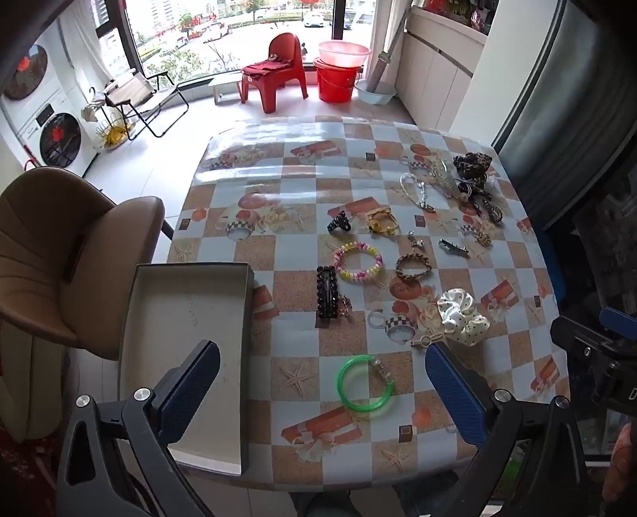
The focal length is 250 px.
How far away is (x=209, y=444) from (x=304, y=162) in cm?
51.2

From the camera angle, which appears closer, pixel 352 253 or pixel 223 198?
pixel 352 253

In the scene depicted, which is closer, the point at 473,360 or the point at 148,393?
the point at 148,393

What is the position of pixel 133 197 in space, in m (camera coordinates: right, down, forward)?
(-1.146, -0.450, 1.123)

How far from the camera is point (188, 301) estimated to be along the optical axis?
1.078 ft

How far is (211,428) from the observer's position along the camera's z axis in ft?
0.844

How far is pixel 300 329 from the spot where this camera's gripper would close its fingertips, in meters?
0.204

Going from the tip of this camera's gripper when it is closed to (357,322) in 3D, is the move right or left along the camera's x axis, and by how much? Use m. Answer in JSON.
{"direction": "right", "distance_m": 0.051}

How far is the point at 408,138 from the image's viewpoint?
0.492 m

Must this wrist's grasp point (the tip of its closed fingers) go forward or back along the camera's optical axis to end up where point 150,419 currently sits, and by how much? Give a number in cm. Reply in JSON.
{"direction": "back", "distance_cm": 7.6}

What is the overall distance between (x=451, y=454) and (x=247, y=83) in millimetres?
2031

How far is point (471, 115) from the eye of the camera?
0.620 meters

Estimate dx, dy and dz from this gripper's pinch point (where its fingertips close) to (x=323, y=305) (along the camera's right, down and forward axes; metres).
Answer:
(0.003, 0.012, 0.205)

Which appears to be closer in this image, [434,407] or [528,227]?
[434,407]

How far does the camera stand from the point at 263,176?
17.21 inches

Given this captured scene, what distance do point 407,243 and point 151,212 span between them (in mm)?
652

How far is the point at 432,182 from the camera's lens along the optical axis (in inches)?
17.62

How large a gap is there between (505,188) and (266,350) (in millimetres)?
644

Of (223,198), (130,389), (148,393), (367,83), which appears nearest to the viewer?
(148,393)

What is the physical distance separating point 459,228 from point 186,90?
7.661 feet

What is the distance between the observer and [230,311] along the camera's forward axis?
0.327 metres

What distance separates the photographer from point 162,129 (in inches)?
54.57

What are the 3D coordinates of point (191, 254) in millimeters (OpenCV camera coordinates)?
(-216, -29, 368)

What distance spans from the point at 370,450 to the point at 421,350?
157 millimetres

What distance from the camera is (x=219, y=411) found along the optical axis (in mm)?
269

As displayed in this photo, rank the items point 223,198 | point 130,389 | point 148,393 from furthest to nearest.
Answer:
point 223,198
point 130,389
point 148,393

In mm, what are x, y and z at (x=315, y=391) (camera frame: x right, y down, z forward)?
(-7, 157, 293)
